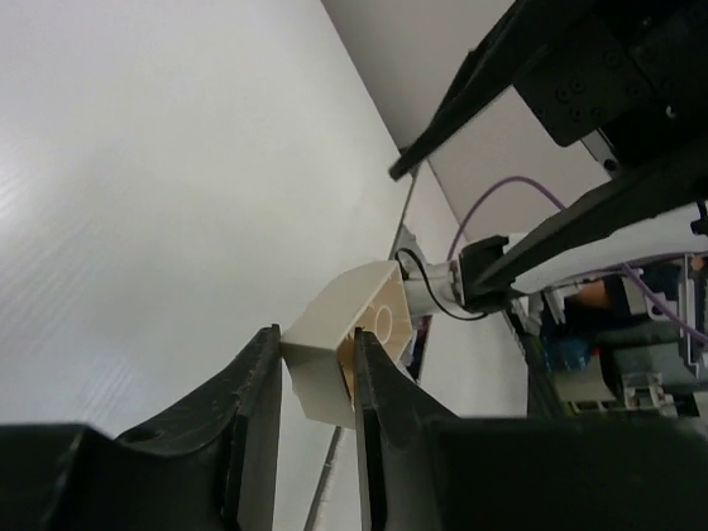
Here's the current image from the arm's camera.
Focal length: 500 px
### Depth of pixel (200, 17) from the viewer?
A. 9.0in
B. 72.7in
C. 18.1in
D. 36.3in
C. 18.1in

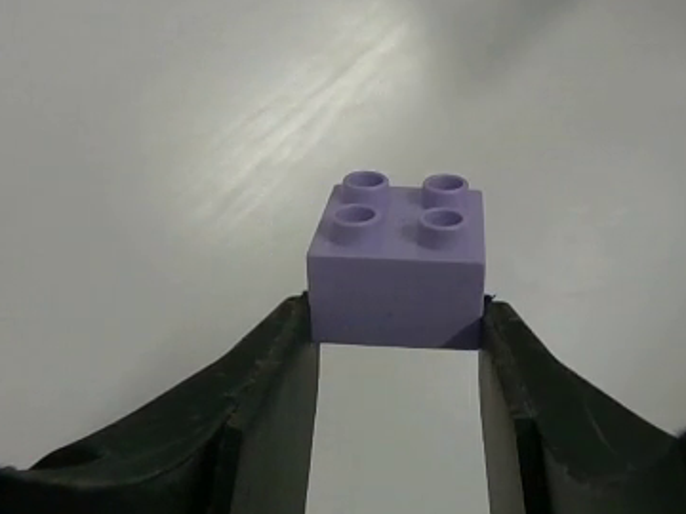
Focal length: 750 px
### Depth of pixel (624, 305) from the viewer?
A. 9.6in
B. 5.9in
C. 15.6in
C. 15.6in

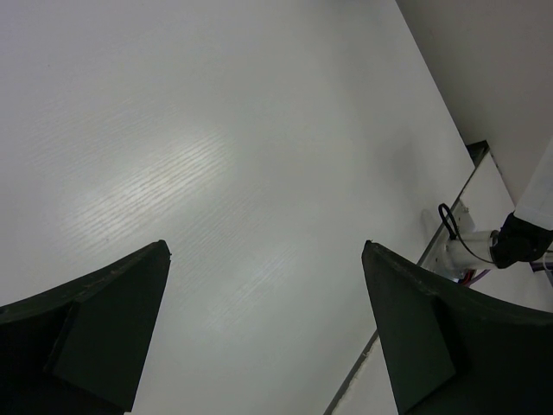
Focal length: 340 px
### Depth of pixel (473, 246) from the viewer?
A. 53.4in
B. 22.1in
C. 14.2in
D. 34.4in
B. 22.1in

